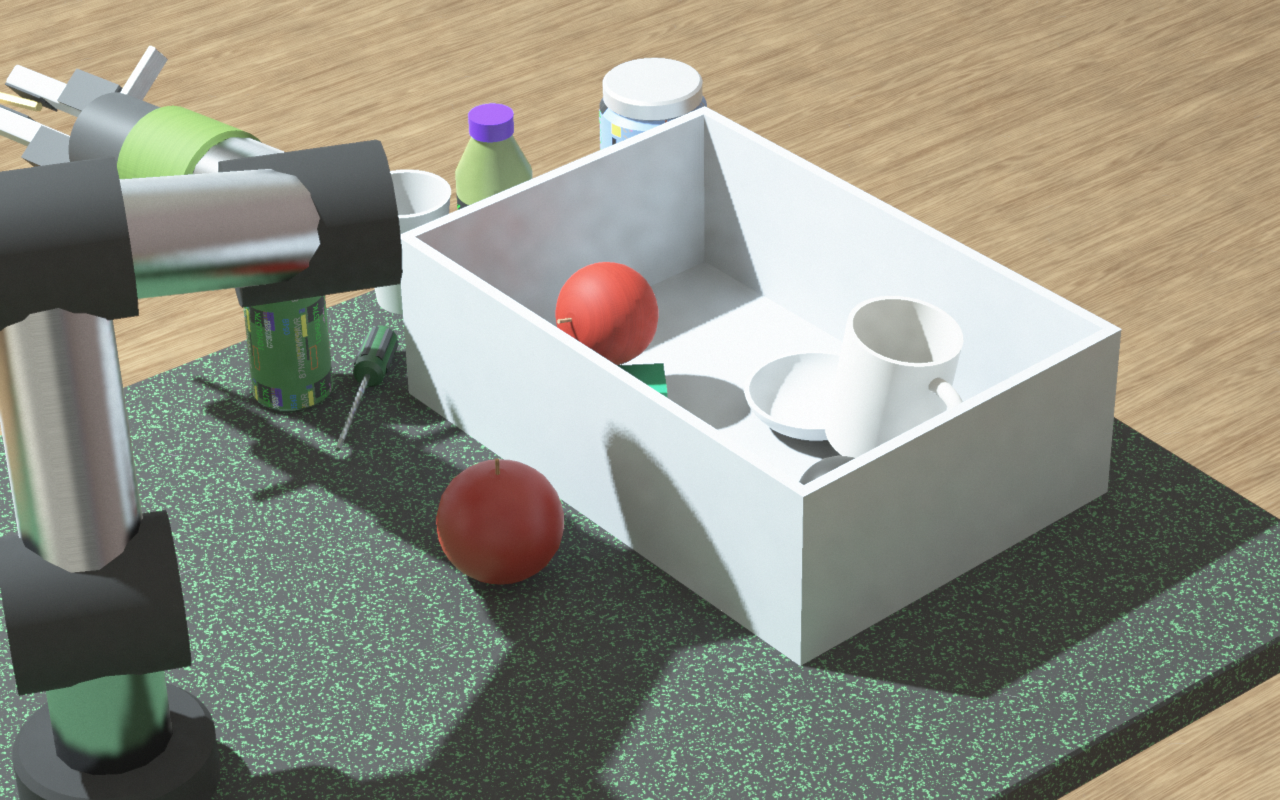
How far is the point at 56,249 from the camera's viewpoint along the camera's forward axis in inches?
57.89

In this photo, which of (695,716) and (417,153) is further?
(417,153)

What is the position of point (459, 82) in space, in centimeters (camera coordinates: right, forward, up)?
(-25.2, 412.1, 44.3)

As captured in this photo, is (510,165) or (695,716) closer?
(695,716)

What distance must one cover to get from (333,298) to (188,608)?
6.274 feet

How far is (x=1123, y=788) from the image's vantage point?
9.418ft

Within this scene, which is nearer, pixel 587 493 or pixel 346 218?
pixel 346 218

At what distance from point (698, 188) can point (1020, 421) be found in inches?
14.97

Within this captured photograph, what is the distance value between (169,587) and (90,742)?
10.8 centimetres

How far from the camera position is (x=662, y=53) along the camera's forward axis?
4183mm

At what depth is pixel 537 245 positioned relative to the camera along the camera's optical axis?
1.956 meters

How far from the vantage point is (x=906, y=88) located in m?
4.083

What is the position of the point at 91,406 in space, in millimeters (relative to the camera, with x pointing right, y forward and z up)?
(-280, 1505, -3)

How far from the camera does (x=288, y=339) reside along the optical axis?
189.4cm

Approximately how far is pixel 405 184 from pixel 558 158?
1.915 metres

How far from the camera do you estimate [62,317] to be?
4.883 feet

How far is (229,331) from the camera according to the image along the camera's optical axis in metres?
3.591
